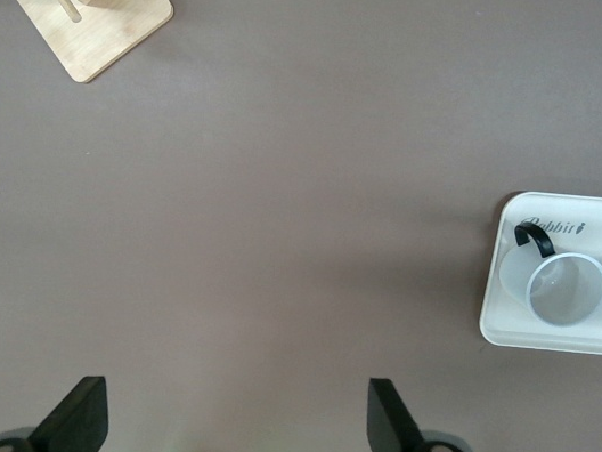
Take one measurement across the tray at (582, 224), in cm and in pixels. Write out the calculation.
Real size ≈ 22.3 cm
Edges: (551, 350), (565, 195)
Apparent size = √((565 − 551)² + (350 − 195)²) = 156 px
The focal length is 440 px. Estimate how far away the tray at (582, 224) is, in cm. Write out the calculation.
Depth = focal length × real size / apparent size = 440 × 22.3 / 156 = 62.9 cm
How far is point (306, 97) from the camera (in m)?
0.575
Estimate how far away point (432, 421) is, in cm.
67.1
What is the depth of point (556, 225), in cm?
59.2
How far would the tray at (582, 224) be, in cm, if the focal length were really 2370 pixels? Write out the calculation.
Depth = focal length × real size / apparent size = 2370 × 22.3 / 156 = 338.8 cm
